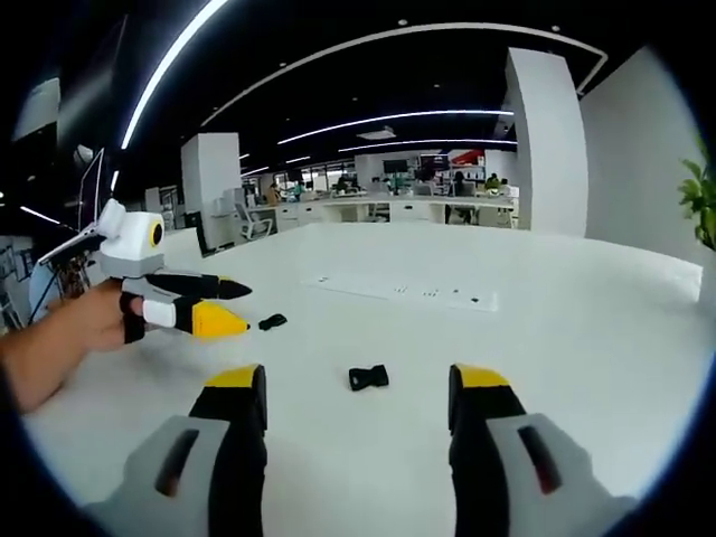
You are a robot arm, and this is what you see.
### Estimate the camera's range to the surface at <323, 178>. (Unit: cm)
Depth: 461.7 cm.

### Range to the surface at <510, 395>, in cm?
Around 6.5 cm.

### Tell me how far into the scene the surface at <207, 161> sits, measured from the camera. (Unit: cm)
About 353.9 cm.

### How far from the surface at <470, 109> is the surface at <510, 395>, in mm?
Estimated: 4688 mm.

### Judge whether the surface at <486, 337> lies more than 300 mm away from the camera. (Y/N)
N

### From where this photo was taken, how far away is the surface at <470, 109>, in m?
The camera is 3.169 m from the surface at <470, 109>.

